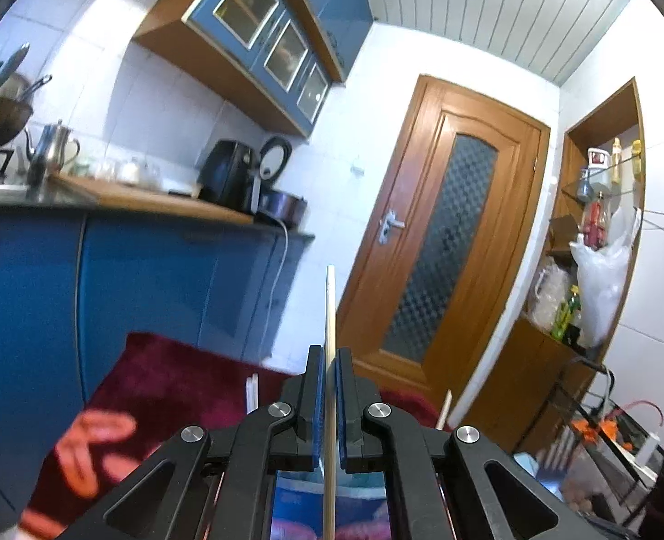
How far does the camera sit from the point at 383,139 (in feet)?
4.730

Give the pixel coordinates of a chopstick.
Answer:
(330, 306)

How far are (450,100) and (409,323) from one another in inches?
51.32

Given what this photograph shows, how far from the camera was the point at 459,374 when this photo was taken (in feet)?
4.592

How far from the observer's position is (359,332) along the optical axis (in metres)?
1.513

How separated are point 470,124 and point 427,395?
1571 millimetres

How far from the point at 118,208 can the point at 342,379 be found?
53.7 cm

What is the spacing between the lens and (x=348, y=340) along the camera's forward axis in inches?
60.11

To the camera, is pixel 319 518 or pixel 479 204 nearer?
pixel 319 518

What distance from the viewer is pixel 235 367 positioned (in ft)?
1.432

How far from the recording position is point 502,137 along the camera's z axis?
49.71 inches

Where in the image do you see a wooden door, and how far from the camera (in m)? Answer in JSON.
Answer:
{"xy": [444, 242], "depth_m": 1.394}

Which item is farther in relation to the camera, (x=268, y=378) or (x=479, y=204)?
(x=479, y=204)

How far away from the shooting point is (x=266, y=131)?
1561 mm

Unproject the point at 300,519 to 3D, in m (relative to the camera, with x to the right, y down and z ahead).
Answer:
(-0.022, 0.177, 0.142)

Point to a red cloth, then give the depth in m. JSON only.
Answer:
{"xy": [165, 379], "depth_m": 0.327}

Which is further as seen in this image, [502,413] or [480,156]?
[480,156]

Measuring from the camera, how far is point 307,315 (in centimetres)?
160.4

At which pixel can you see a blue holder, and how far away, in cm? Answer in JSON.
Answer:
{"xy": [293, 507], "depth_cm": 14.0}

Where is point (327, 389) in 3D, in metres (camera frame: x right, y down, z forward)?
(-0.002, 0.048, 0.107)

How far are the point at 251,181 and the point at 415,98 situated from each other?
106.1cm
